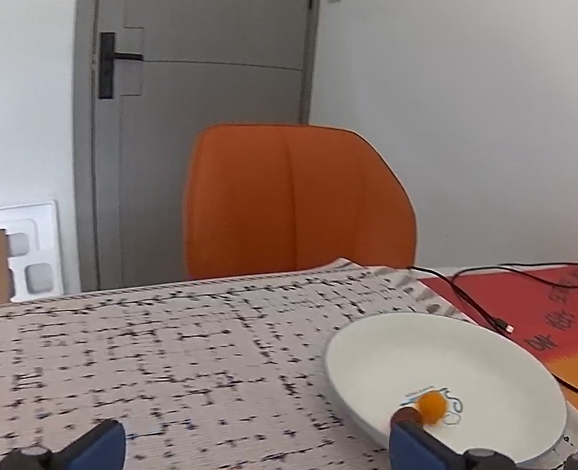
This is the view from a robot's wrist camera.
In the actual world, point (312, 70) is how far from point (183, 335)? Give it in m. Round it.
1.59 metres
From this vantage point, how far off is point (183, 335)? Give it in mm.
432 millimetres
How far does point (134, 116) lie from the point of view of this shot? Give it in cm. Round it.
159 centimetres
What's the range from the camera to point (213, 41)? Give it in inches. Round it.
64 inches
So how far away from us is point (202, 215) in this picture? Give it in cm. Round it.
73 centimetres
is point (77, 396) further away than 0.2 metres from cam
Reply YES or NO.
YES
